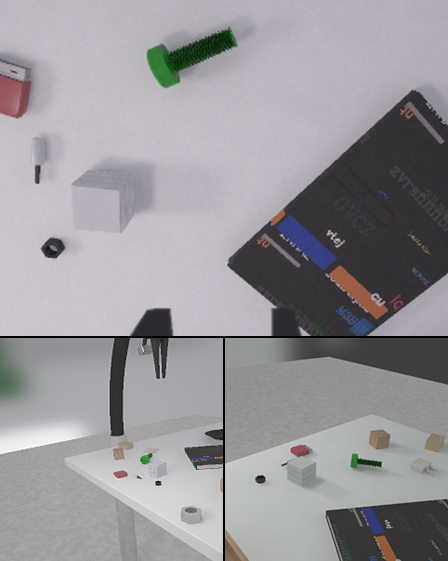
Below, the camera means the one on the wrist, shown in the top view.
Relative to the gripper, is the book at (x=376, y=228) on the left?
no
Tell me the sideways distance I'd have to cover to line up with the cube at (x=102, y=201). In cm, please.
11.8 left
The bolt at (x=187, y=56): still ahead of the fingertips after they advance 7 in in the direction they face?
yes
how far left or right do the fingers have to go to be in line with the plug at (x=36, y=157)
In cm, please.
17.7 left
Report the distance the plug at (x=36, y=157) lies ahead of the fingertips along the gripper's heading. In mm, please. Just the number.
262
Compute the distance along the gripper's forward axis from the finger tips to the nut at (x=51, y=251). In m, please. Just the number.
0.265
